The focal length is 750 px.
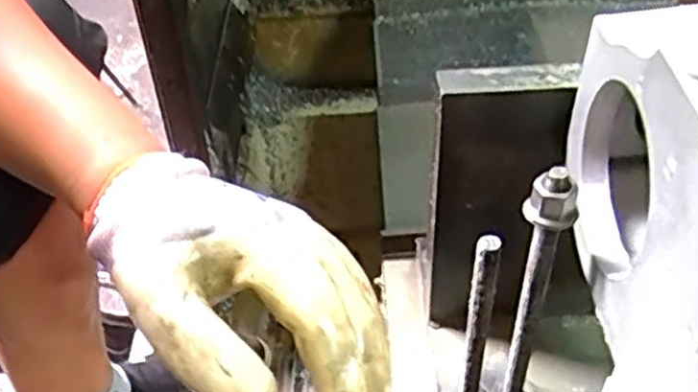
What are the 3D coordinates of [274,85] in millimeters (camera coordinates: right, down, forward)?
(-173, -254, 1742)

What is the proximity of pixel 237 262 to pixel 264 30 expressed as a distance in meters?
1.49

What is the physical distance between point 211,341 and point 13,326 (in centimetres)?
34.7

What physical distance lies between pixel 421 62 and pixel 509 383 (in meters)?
0.76

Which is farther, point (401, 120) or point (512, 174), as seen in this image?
point (401, 120)

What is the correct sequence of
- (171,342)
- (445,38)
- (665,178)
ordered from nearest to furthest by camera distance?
1. (171,342)
2. (665,178)
3. (445,38)

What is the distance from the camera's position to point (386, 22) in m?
1.36

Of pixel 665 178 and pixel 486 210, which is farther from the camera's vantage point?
pixel 486 210

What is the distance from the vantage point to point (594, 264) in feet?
1.64

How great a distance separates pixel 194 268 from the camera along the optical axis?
1.044 feet

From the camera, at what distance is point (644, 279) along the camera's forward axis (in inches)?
16.34

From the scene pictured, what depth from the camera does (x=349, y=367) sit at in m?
0.32

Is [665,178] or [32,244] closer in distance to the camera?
[665,178]

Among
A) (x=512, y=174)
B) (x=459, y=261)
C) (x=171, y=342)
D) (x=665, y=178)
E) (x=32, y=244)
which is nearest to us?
(x=171, y=342)

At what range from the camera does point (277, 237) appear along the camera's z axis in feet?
1.06

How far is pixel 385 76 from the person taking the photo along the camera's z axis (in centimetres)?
125.9

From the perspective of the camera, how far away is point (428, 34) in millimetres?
1315

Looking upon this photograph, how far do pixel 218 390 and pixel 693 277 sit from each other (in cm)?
21.5

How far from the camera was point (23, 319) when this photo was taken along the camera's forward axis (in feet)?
1.87

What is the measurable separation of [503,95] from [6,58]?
33.3 cm

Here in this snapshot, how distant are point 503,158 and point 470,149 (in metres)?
0.03

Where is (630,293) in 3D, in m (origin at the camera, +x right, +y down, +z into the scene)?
(0.160, 0.056, 0.438)

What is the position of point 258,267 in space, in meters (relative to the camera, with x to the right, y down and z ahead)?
(-0.038, 0.030, 0.315)
